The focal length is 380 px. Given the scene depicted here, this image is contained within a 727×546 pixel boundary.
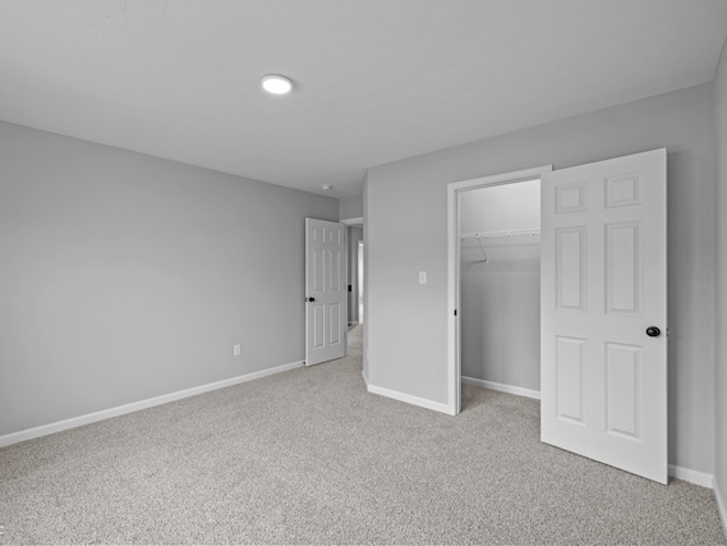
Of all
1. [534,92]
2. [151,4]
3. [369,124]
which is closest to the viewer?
[151,4]

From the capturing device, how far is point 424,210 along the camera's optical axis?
11.8 ft

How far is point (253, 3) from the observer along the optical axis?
155 centimetres

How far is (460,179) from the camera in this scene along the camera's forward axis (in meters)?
3.36

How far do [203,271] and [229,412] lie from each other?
1.50 meters

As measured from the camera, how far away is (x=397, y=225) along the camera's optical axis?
12.5 feet

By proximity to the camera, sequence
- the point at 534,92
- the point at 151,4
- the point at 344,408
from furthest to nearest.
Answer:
the point at 344,408
the point at 534,92
the point at 151,4

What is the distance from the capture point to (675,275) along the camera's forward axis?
7.87 feet

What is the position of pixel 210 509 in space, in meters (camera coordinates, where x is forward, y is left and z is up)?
(1.98, 0.83, -1.27)

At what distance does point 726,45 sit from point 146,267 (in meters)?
4.29

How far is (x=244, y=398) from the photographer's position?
3.76m

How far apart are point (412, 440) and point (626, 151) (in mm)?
2494

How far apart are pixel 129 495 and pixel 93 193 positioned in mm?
2434

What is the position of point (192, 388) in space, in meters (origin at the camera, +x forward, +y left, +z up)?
(3.86, 1.80, -1.20)

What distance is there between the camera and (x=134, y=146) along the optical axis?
327 cm

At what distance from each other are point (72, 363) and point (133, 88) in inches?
89.4

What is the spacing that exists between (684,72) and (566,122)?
27.2 inches

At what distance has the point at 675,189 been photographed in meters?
2.39

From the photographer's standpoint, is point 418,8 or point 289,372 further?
point 289,372

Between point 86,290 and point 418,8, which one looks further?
point 86,290

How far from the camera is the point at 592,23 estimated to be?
1.76 metres

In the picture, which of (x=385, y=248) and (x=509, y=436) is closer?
(x=509, y=436)

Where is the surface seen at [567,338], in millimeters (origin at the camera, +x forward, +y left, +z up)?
(2699, -1420, -456)
